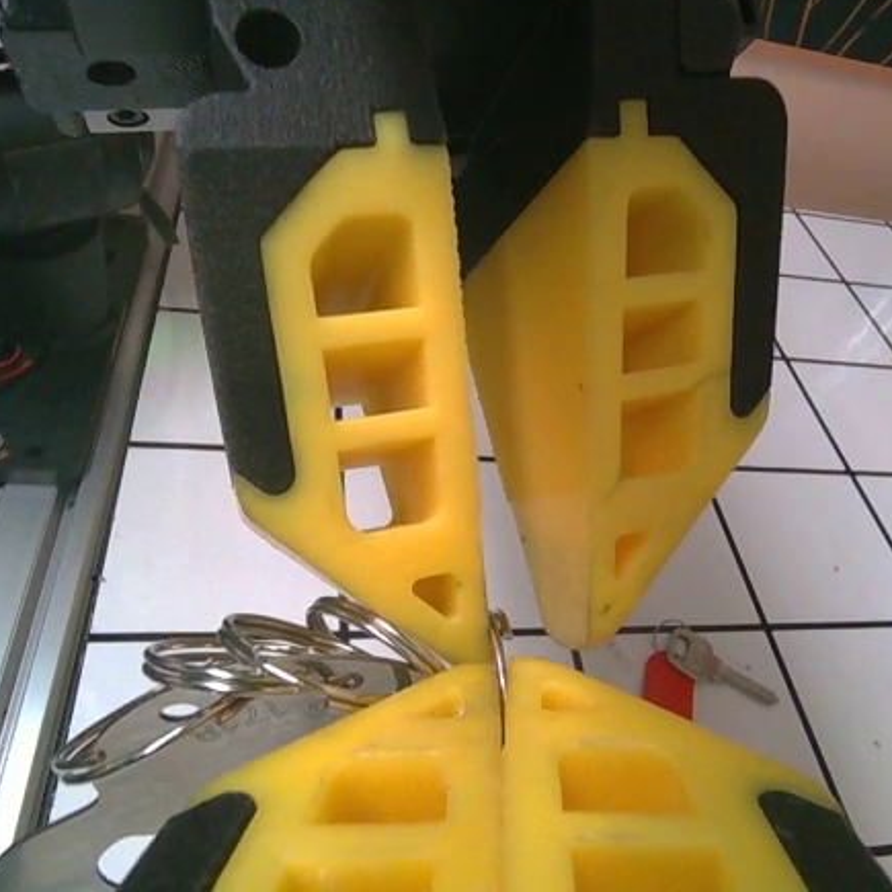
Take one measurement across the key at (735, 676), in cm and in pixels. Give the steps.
Physical size ≈ 5.4 cm
Edge pixels: (666, 642), (778, 697)
Size in pixels = sqrt((778 - 666)^2 + (697 - 642)^2) = 125 px
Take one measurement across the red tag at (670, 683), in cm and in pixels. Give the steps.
Physical size ≈ 2.3 cm
Edge pixels: (645, 671), (692, 695)
Size in pixels = sqrt((692 - 645)^2 + (695 - 671)^2) = 53 px
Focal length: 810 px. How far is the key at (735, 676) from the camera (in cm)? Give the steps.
Depth = focal length * physical size / size in pixels = 810 * 5.4 / 125 = 35.0 cm
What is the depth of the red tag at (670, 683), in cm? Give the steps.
Depth = focal length * physical size / size in pixels = 810 * 2.3 / 53 = 35.2 cm
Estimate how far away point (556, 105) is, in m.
0.095
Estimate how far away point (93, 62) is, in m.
0.096
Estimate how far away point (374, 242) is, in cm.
8.8
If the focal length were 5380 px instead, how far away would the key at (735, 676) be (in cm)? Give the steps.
Depth = focal length * physical size / size in pixels = 5380 * 5.4 / 125 = 232.4 cm
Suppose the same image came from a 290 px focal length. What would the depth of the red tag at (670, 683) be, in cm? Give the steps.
Depth = focal length * physical size / size in pixels = 290 * 2.3 / 53 = 12.6 cm
